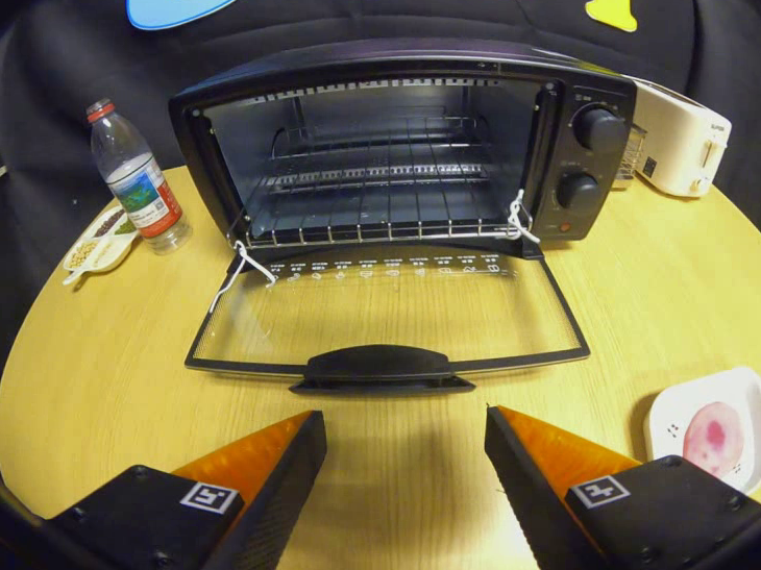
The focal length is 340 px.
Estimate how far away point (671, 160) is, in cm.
34.0
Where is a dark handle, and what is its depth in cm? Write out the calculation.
Pixel: (379, 368)
Edge pixels: (301, 369), (455, 369)
Size in pixels = 455 - 301 = 154 px
Real size ≈ 9.4 cm
Distance from the camera = focal length · real size / size in pixels = 340 · 9.4 / 154 = 20.8 cm
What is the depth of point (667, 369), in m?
0.216
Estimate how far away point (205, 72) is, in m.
0.435
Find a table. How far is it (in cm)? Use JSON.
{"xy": [669, 303], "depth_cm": 26.1}
